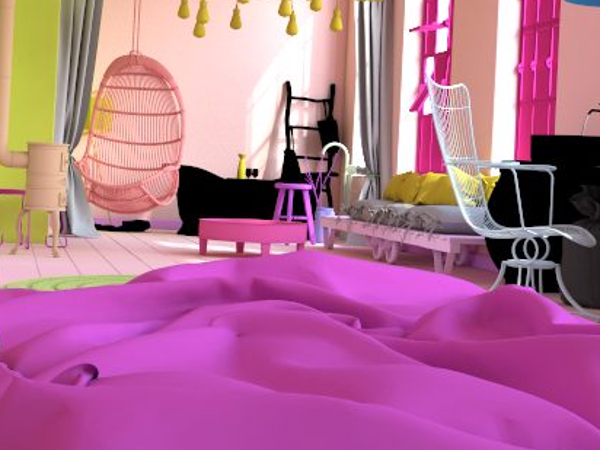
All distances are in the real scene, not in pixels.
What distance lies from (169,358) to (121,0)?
41.7ft

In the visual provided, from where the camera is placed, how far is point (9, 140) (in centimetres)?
1096

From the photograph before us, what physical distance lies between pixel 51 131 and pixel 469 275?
12.7 ft

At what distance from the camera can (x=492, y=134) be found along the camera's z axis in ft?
33.5

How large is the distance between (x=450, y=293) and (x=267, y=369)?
4.09 ft

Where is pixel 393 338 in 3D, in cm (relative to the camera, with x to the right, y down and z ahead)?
(16, 20, 225)

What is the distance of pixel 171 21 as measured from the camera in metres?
14.4

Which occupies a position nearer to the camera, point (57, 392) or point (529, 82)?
point (57, 392)

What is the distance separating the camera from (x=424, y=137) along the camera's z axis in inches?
497

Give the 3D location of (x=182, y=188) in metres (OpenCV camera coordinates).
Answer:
(-1.20, -0.38, 13.42)

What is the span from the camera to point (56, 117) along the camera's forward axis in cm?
1225

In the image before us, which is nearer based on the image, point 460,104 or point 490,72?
point 490,72

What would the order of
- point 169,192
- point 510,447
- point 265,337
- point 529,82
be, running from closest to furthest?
point 510,447 → point 265,337 → point 529,82 → point 169,192

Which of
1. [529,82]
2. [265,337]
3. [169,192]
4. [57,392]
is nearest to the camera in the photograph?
[57,392]

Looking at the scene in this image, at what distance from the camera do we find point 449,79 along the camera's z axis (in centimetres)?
1193

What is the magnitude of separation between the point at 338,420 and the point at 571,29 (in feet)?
25.0

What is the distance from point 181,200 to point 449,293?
34.2 feet

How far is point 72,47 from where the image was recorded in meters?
12.4

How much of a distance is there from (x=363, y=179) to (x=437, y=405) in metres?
12.3

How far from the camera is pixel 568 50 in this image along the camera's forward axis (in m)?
8.82

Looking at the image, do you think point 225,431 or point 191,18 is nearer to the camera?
point 225,431

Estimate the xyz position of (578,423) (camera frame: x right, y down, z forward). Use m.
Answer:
(0.37, 0.26, 1.72)

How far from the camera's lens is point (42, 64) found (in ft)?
36.1
